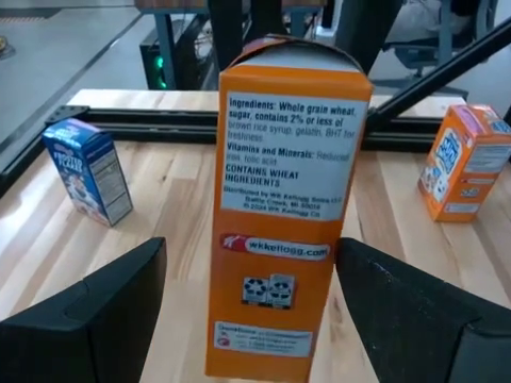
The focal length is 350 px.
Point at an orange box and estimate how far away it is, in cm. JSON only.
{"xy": [476, 139], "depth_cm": 34.3}
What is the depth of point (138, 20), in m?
4.187
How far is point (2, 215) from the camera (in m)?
0.471
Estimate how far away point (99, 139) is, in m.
0.378
